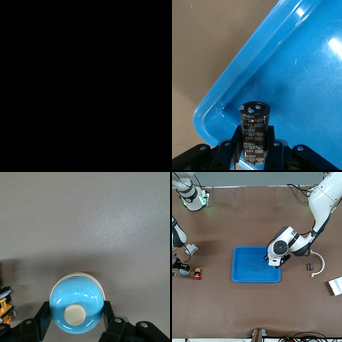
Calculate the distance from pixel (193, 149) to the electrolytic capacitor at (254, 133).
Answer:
About 51 millimeters.
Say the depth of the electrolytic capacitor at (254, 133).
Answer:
The depth is 127 millimeters.
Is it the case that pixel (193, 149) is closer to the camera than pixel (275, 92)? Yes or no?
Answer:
yes
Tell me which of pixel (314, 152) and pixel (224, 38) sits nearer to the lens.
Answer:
Pixel (314, 152), by the look of it.
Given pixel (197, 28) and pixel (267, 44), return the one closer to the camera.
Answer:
It's pixel (267, 44).
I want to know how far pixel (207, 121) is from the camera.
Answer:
About 164 millimeters.
